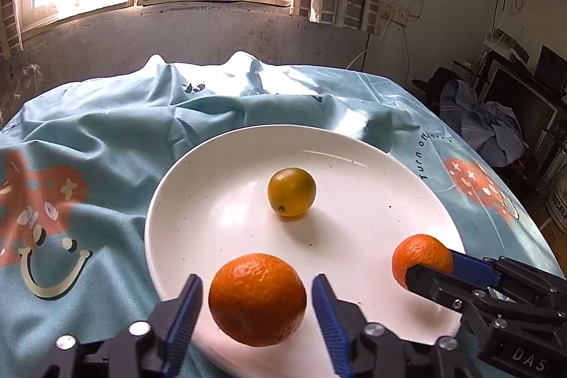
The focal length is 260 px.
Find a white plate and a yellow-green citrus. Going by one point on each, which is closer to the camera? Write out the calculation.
White plate: pixel (154, 215), depth ≈ 16.7 cm
Yellow-green citrus: pixel (292, 192), depth ≈ 19.4 cm
Compare the depths: 16.7 < 19.4
Answer: white plate
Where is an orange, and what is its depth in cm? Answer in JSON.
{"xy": [258, 300], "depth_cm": 9.9}
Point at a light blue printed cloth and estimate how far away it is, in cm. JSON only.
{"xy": [87, 147], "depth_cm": 21.2}
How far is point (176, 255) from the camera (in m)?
0.16
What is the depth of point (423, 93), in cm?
100.3
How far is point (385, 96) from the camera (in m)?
0.44
